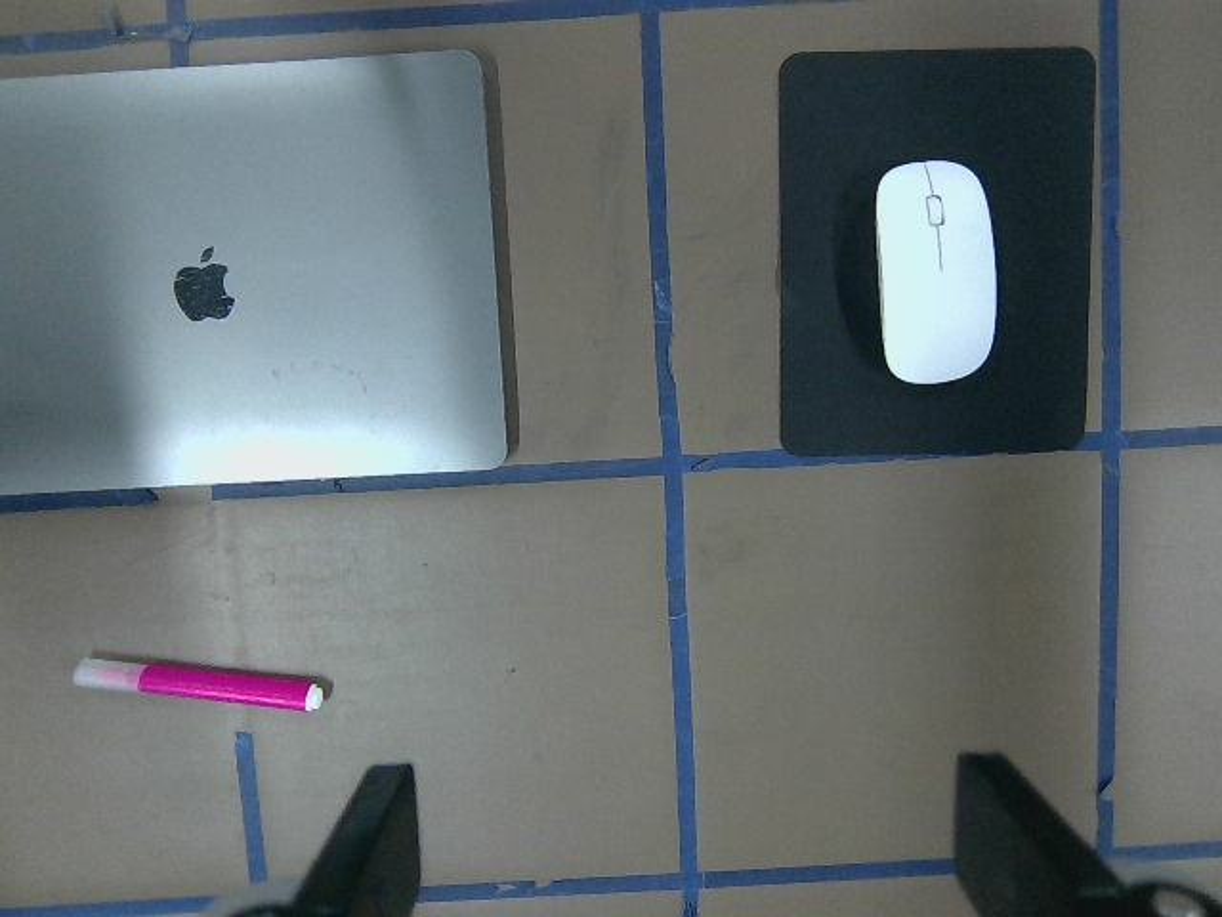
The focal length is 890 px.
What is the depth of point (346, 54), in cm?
45.5
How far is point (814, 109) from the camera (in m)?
0.458
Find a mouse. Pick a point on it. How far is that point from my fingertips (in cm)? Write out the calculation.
Where the fingertips would meet: at (680, 778), depth ≈ 16.0 cm
Mouse: at (930, 205), depth ≈ 44.2 cm
Ahead = object depth - fingertip depth = 44.2 - 16.0 = 28.2 cm
Right of the fingertips ≈ 14.5 cm
Down from the fingertips ≈ -18.4 cm
Total distance = sqrt(ahead^2 + right^2 + down^2) = sqrt(28.2^2 + 14.5^2 + (-18.4)^2) = 36.7 cm
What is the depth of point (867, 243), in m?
0.466
